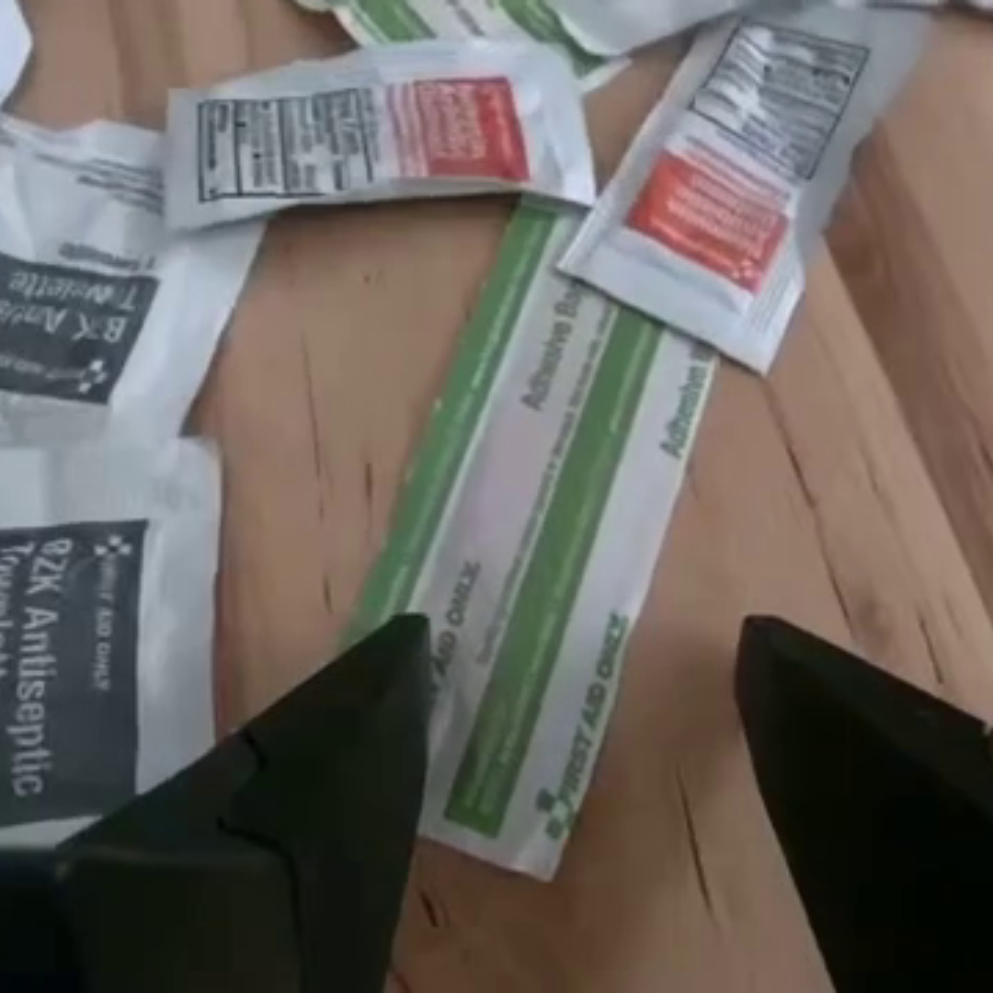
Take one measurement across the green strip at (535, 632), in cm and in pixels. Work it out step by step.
Physical size ≈ 7.2 cm
Opposite edges: (470, 827), (641, 315)
Size in the image = sqrt((641 - 470)^2 + (827 - 315)^2) = 540 px
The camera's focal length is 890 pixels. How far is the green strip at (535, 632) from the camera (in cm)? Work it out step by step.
Distance from the camera = focal length * physical size / size in the image = 890 * 7.2 / 540 = 11.9 cm
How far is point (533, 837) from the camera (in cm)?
10.7
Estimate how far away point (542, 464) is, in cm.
11.9
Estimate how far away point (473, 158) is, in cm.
13.0
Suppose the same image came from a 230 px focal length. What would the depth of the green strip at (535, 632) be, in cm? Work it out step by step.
Distance from the camera = focal length * physical size / size in the image = 230 * 7.2 / 540 = 3.1 cm
